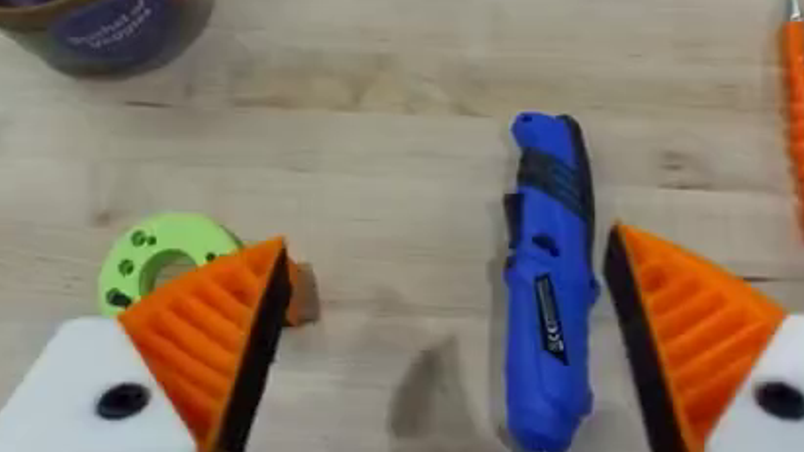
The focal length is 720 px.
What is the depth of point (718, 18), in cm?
50.7
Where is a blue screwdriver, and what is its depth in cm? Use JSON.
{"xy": [550, 210], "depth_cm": 42.6}
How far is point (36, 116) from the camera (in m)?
0.499
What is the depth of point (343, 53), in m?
0.507
